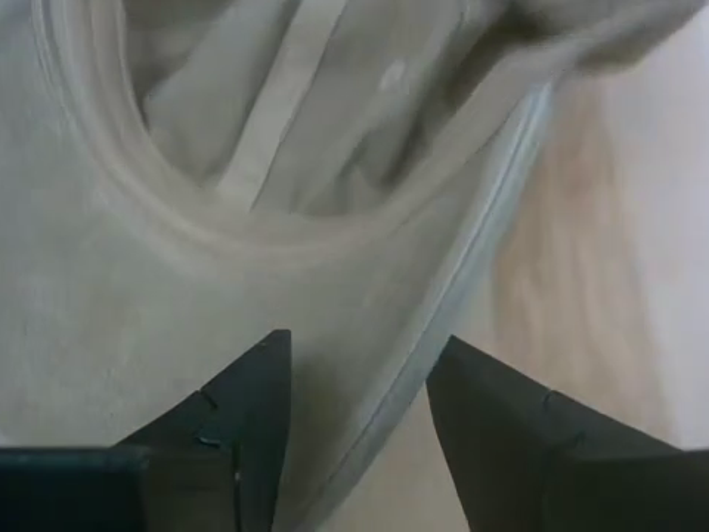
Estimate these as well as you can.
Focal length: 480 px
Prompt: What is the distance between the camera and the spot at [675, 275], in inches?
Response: The z-distance from the camera to the spot at [675, 275] is 6 in.

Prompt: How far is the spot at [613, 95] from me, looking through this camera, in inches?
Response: The camera sees the spot at [613, 95] at a depth of 7 in.

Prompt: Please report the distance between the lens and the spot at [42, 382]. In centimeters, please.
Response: The camera is separated from the spot at [42, 382] by 12 cm.

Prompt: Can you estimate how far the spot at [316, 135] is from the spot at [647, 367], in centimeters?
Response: Straight-line distance, the spot at [647, 367] to the spot at [316, 135]: 12 cm.

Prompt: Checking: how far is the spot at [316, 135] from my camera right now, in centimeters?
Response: The spot at [316, 135] lies at roughly 14 cm from the camera.

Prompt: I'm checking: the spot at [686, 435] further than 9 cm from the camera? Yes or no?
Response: yes

